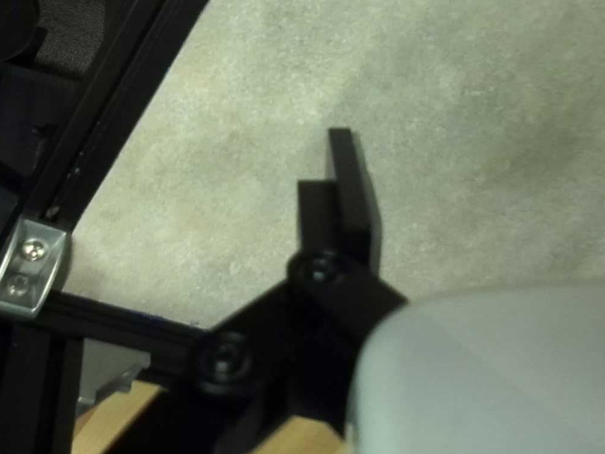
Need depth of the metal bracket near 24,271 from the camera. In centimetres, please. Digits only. 23.9
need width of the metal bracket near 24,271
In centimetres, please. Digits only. 2.0
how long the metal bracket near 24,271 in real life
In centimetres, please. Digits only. 3.4
